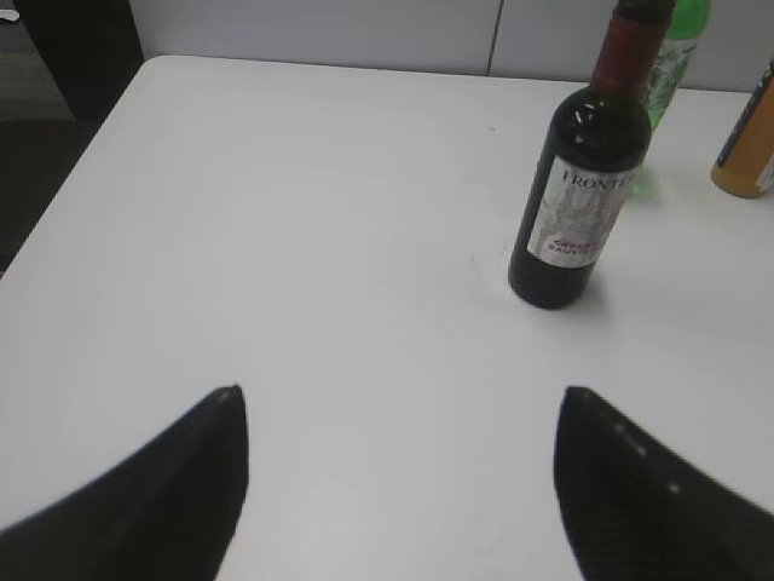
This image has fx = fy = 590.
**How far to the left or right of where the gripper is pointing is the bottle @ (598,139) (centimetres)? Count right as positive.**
+11.6

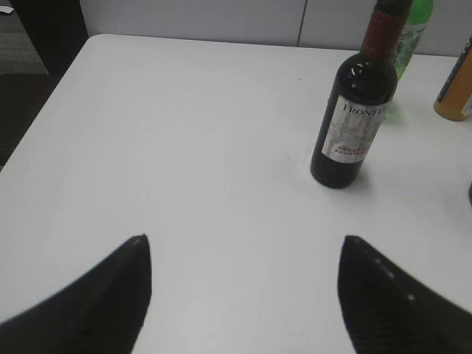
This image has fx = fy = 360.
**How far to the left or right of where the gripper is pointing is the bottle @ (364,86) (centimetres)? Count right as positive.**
+11.6

